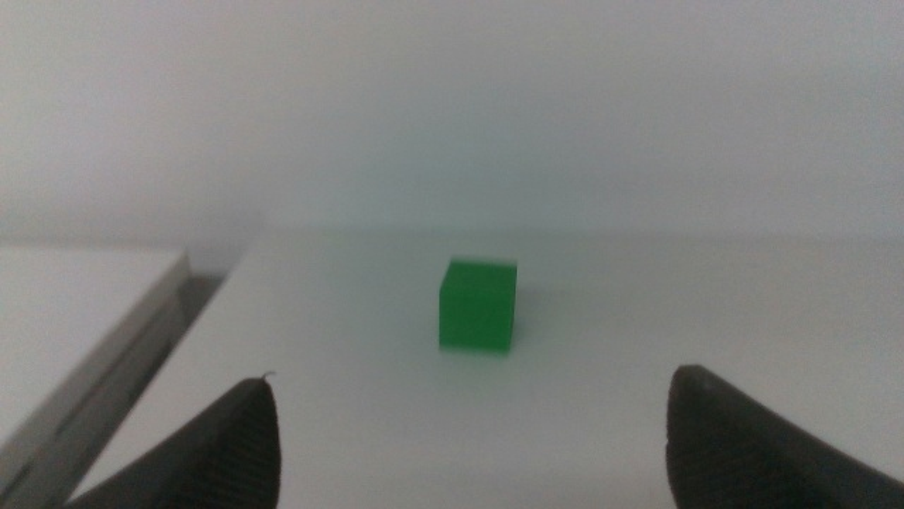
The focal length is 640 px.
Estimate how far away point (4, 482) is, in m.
0.361
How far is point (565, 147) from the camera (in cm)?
61.9
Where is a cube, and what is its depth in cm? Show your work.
Position in the image: (478, 282)
Edges: (474, 348), (479, 261)
Size in the image = sqrt((479 - 474)^2 + (348 - 261)^2) = 87 px
True size: about 6.5 cm
Distance = focal length * true size / size in the image = 640 * 6.5 / 87 = 47.8 cm
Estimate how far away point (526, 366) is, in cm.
44.6
